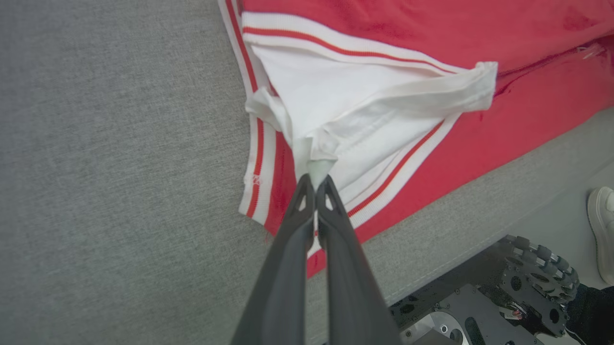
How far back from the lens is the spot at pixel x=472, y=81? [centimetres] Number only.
12
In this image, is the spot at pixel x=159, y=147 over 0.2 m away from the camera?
No.
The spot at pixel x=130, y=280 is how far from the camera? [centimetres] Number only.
12
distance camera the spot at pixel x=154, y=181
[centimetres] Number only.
13
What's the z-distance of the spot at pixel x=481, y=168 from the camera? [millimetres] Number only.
184
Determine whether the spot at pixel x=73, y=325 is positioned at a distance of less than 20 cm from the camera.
Yes.
